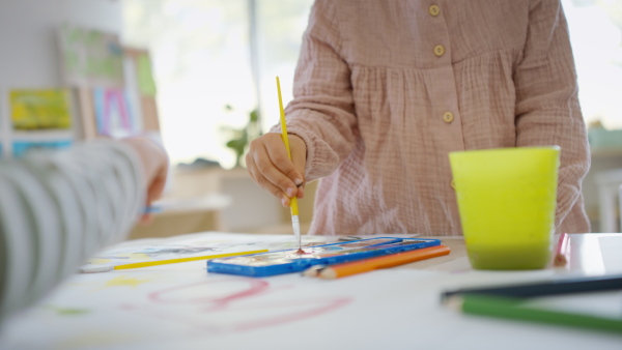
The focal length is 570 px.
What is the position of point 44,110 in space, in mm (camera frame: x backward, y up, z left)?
(-2217, 251, 1033)

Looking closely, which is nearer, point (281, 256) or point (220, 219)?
point (281, 256)

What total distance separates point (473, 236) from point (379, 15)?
0.66 meters

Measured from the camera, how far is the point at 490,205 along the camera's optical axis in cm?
48

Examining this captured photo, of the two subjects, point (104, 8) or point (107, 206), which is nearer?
point (107, 206)

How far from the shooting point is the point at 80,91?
239cm

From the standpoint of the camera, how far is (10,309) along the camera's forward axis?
29cm

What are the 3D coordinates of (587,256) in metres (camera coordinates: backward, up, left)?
(-0.55, -0.08, -0.26)

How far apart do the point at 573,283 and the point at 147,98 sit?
2.59 meters

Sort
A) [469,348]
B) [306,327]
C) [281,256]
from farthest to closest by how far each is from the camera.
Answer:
[281,256] → [306,327] → [469,348]

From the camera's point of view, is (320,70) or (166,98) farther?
(166,98)

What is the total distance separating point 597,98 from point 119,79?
231cm

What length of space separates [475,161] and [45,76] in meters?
2.16

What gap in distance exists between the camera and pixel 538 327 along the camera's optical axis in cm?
30

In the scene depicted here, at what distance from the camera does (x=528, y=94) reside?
3.26 ft

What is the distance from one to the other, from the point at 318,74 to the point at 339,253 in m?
0.53

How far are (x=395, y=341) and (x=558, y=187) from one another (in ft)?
2.03

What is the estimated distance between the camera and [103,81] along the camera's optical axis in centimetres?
251

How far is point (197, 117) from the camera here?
312 cm

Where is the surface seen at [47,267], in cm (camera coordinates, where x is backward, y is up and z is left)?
(-30, -5, 14)

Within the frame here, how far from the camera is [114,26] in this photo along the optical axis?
2.57 meters

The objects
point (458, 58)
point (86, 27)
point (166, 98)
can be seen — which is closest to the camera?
point (458, 58)

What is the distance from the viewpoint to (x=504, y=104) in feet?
3.21
